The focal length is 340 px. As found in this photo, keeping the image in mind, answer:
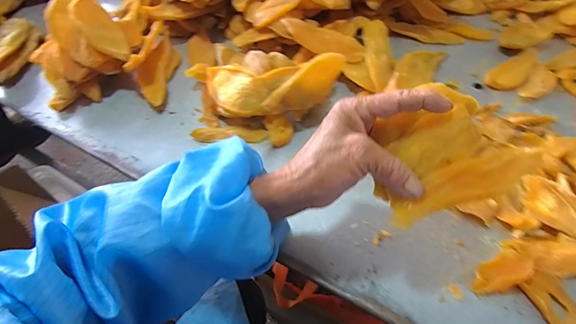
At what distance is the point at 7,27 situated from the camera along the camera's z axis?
21.25 inches

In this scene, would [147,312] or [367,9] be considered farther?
[367,9]

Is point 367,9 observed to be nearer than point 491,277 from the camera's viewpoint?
No

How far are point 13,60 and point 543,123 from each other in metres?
0.750

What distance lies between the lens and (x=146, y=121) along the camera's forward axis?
17.76 inches

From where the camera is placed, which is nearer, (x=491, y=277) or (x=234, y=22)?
(x=491, y=277)

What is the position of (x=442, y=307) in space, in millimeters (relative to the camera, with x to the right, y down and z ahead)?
(139, 130, 301)

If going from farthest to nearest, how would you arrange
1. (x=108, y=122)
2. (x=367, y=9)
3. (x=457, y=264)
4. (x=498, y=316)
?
1. (x=367, y=9)
2. (x=108, y=122)
3. (x=457, y=264)
4. (x=498, y=316)

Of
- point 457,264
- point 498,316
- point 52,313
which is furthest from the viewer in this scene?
point 457,264

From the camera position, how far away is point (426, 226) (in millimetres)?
350

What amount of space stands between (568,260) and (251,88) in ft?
1.218

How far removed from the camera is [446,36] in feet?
1.840

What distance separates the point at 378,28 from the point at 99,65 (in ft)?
1.341

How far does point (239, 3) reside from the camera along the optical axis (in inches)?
20.60

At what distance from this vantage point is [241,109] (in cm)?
41.8

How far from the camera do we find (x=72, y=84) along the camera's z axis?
45.9 centimetres

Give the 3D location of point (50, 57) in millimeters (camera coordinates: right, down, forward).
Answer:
(-327, -144, 462)

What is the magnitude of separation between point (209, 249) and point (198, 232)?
1.8cm

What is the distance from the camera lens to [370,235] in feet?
1.128

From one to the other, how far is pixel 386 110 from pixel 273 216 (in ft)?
0.409

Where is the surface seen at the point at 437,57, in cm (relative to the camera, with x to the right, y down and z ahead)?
(22.9, -16.0, 51.5)

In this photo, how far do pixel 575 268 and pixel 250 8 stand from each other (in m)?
0.511

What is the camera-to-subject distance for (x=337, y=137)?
257 millimetres
